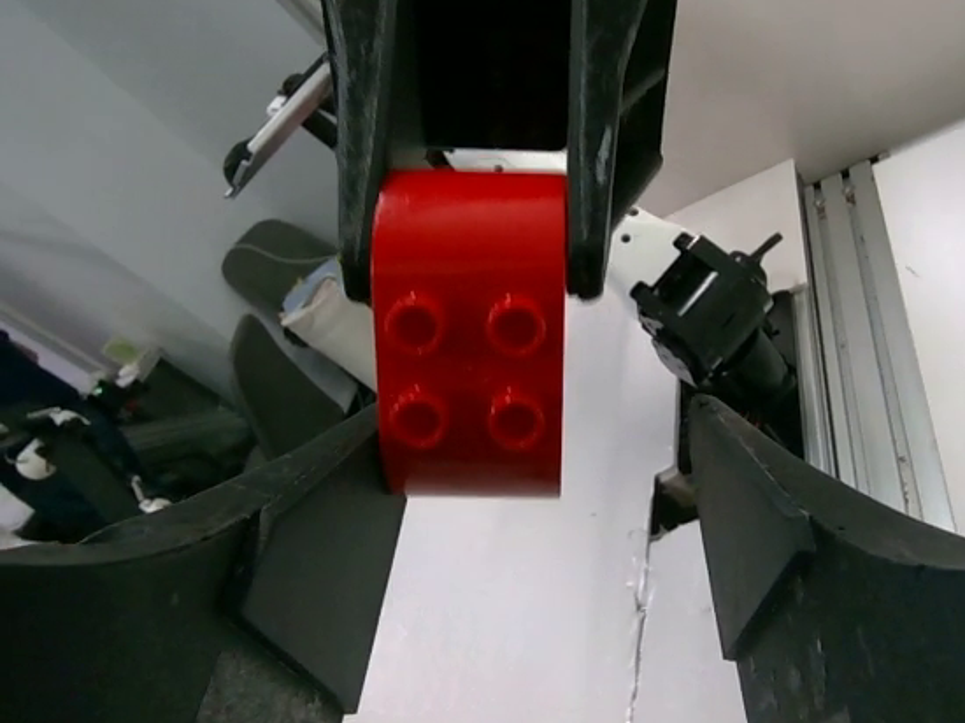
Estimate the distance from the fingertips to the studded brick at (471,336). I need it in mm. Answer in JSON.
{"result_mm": 43}
